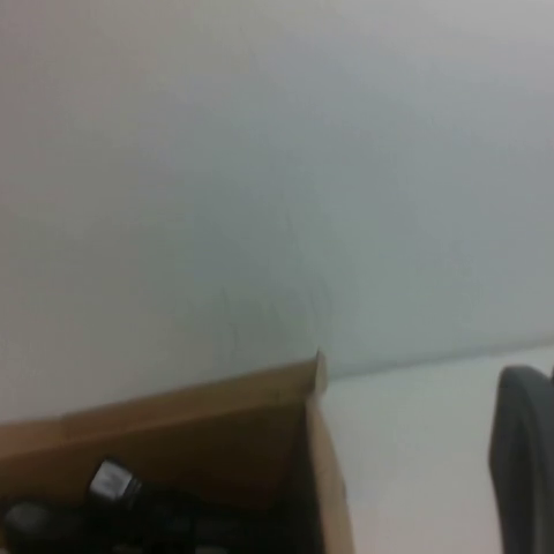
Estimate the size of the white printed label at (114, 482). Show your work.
Real size ≈ 2.8 cm
Edges: (95, 473), (126, 489)
Size in pixels = √((126 - 95)² + (489 - 473)²) = 35 px
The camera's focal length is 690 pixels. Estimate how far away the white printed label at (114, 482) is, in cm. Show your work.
Distance = focal length · real size / size in pixels = 690 · 2.8 / 35 = 55.2 cm
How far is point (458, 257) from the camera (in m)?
0.790
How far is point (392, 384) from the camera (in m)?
0.792
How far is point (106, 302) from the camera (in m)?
0.829
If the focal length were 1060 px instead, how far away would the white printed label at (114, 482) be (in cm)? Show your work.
Distance = focal length · real size / size in pixels = 1060 · 2.8 / 35 = 84.8 cm
